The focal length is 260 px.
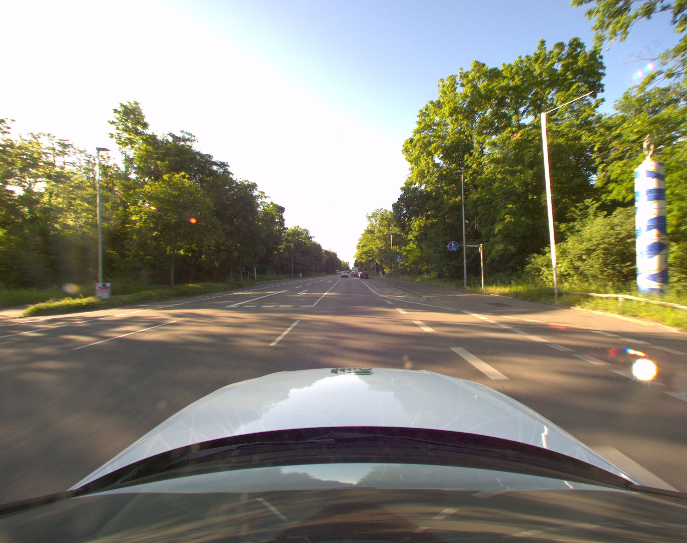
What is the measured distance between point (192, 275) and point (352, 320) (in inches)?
1281

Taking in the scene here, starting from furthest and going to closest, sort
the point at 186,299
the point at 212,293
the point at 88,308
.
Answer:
the point at 212,293 → the point at 186,299 → the point at 88,308

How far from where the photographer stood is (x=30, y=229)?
22479mm

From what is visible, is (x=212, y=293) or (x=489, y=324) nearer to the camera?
(x=489, y=324)

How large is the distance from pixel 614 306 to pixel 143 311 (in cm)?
1776

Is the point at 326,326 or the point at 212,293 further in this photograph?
the point at 212,293

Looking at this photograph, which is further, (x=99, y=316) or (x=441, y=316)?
(x=99, y=316)

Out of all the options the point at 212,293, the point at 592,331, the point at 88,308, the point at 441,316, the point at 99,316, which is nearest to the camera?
the point at 592,331

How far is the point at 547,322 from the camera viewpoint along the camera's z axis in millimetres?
7628

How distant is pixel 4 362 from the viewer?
455 centimetres

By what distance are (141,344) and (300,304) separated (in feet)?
22.3

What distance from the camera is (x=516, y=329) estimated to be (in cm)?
666

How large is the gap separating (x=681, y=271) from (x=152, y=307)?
22.3m

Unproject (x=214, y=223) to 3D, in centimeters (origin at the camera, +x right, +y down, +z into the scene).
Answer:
(-1001, -342, 1920)

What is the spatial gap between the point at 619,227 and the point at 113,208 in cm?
4523

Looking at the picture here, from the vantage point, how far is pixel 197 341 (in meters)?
5.80

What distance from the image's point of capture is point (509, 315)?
8.92 m

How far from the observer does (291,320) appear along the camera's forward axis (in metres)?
8.11

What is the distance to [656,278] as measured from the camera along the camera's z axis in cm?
869

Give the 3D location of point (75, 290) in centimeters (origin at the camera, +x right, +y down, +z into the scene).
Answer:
(-2006, 150, 1888)

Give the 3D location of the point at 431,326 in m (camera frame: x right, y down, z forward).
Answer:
(2.34, 1.56, 7.22)

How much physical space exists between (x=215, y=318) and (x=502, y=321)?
9.28m

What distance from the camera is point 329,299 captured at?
14.0 meters
